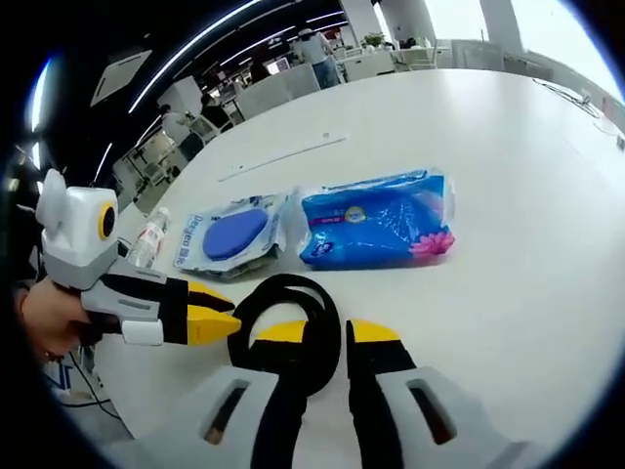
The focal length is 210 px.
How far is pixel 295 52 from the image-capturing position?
1844 millimetres

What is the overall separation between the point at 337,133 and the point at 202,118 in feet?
9.253

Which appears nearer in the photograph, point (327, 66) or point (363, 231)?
point (363, 231)

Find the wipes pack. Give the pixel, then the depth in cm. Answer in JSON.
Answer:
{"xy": [229, 234], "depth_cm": 24.5}

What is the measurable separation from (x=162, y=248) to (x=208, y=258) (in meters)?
0.213

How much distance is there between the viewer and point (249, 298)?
17.7 cm

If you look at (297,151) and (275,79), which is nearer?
(297,151)

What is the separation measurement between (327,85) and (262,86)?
1586mm

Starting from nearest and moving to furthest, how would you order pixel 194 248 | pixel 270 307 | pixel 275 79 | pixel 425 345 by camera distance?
pixel 425 345
pixel 270 307
pixel 194 248
pixel 275 79

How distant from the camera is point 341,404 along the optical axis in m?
0.101

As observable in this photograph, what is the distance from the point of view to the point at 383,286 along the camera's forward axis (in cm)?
15.0

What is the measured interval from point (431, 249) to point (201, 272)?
0.880 ft

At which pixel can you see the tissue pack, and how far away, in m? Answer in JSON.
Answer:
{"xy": [376, 230], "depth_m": 0.170}

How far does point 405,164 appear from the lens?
23.5 cm

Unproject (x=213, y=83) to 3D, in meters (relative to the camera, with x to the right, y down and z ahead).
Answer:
(-1.856, -2.424, 2.459)

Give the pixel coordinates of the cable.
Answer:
(283, 308)

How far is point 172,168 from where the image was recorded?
353.3 centimetres

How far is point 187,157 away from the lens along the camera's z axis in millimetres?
3242

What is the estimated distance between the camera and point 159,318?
0.318 feet

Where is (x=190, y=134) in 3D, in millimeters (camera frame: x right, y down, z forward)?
(-2209, -1553, 2648)
